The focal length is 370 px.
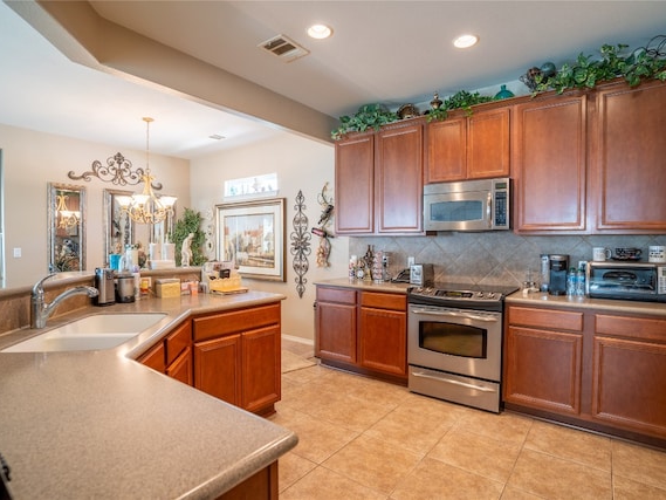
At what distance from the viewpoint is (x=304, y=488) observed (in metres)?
2.03

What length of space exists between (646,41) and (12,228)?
663 cm

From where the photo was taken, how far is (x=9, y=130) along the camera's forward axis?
4652mm

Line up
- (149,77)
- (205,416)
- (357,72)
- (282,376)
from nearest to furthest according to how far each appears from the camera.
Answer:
(205,416) < (149,77) < (357,72) < (282,376)

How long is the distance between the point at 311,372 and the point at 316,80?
279 cm

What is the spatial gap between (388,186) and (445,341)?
157 centimetres

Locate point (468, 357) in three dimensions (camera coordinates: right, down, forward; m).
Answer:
(1.09, 0.87, 3.02)

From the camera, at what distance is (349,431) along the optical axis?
2636mm

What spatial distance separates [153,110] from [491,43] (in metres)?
3.44

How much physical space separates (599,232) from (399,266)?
1.83m

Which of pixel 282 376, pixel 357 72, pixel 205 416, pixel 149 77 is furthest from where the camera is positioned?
pixel 282 376

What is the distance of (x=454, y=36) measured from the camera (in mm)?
2589

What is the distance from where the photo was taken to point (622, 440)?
2517 mm

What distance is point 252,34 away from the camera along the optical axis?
2.54 metres

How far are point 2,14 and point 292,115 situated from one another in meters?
2.17

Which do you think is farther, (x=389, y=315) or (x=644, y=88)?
(x=389, y=315)

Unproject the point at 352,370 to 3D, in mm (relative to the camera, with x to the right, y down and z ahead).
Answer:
(201, 1222, 3801)

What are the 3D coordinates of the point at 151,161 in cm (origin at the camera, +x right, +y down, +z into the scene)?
(-299, -147, 615)

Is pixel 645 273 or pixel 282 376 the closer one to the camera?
pixel 645 273

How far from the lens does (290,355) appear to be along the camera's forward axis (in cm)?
442

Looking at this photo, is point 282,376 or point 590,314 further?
point 282,376

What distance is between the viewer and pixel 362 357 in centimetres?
366

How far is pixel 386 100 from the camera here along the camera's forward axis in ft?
12.3
